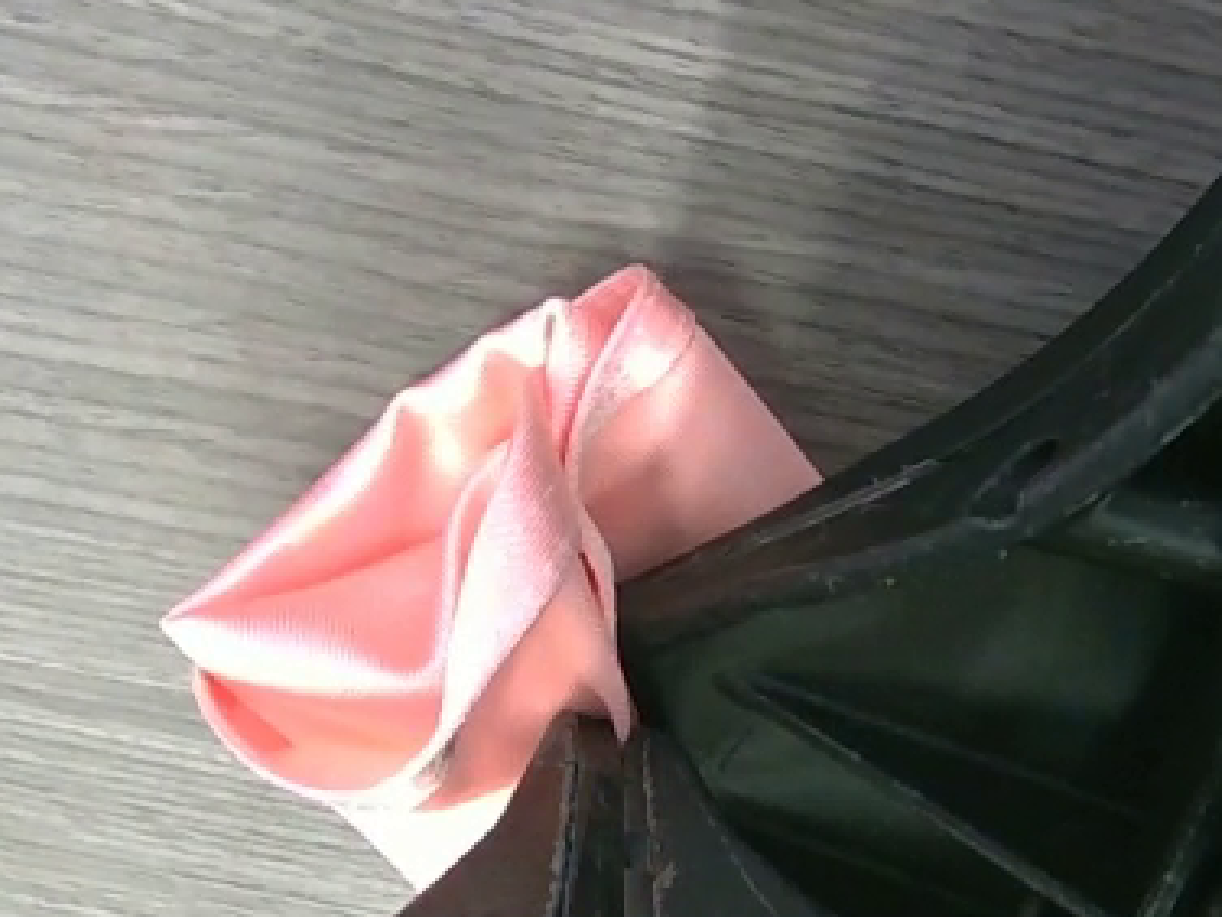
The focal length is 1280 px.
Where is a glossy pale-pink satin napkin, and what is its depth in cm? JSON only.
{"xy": [388, 651], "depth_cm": 14.8}
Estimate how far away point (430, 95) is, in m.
0.146
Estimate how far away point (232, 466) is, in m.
0.165
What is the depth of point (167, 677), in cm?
17.9
